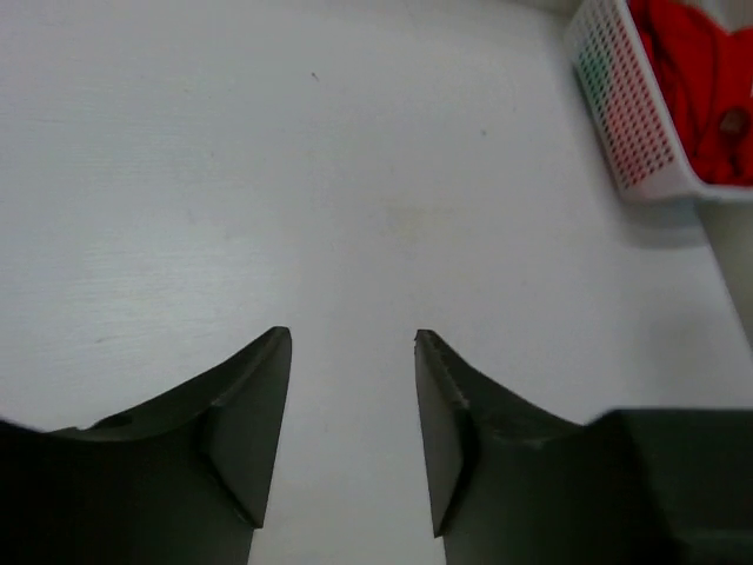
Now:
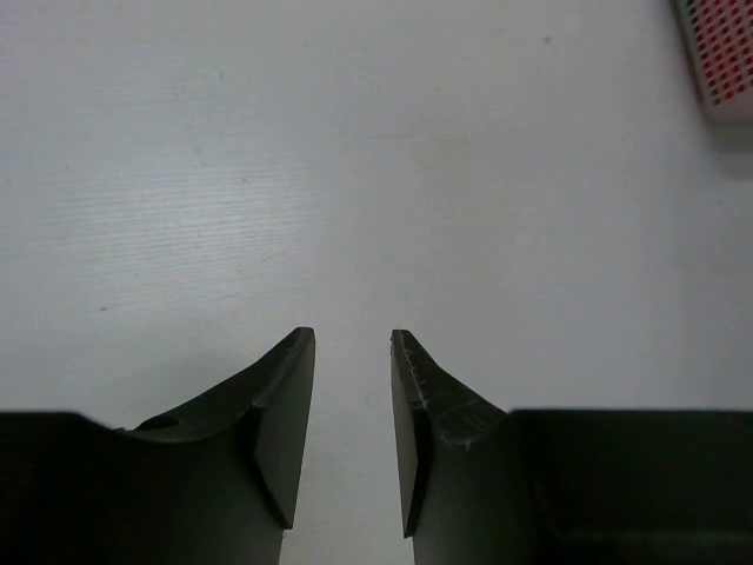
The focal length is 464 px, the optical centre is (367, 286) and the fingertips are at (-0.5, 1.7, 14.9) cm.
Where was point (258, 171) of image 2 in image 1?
[239, 230]
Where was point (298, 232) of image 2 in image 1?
[271, 282]
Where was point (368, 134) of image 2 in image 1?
[336, 203]
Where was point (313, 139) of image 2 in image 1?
[288, 206]
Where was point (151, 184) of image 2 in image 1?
[147, 238]
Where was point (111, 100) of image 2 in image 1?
[117, 169]
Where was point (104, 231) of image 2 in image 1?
[104, 275]
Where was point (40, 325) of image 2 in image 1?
[43, 351]
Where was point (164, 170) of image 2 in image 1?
[159, 227]
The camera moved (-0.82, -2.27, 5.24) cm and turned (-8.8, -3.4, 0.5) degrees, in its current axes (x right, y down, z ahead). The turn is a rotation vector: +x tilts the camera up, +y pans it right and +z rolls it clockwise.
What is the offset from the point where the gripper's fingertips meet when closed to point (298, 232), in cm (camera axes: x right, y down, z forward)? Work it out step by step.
Match in image 1: (271, 282)
Lens distortion: small
Corrected for the turn = (271, 282) rotated by (8.8, 3.4, -0.5) degrees = (298, 211)
Parallax in y = 211 - 232 = -21 px
Pixels from centre = 211 - 286 = -75 px
Depth = (focal length · move down - pixels from centre · move ahead) / parallax = (464 · (-2.27) - (-75) · 5.24) / (-21) = (-1053.28 - (-393)) / (-21) = -660.28 / (-21) = 31.4 cm
Right of the camera = (x - centre x) · depth / focal length = (298 - 367) · 31.4 / 464 = -4.7 cm
Down from the camera = (y - centre y) · depth / focal length = (232 - 286) · 31.4 / 464 = -3.7 cm
Offset = (right, down, depth) - fingertips = (-4.7, -3.7, 31.4) - (-0.5, 1.7, 14.9) = (-4.2, -5.4, 16.5) cm
Is that point where the fingertips would close? no
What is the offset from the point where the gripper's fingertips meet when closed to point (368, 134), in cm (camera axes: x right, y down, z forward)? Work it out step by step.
Match in image 1: (336, 203)
Lens distortion: small
Corrected for the turn = (336, 203) rotated by (8.8, 3.4, -0.5) degrees = (362, 127)
Parallax in y = 127 - 134 = -7 px, too small to triangulate
Depth ≈ 34.1 cm
Right of the camera = (x - centre x) · depth / focal length = (368 - 367) · 34.1 / 464 = 0.1 cm
Down from the camera = (y - centre y) · depth / focal length = (134 - 286) · 34.1 / 464 = -11.2 cm
Offset = (right, down, depth) - fingertips = (0.1, -11.2, 34.1) - (-0.5, 1.7, 14.9) = (0.6, -12.9, 19.2) cm
Is that point where the fingertips would close? no
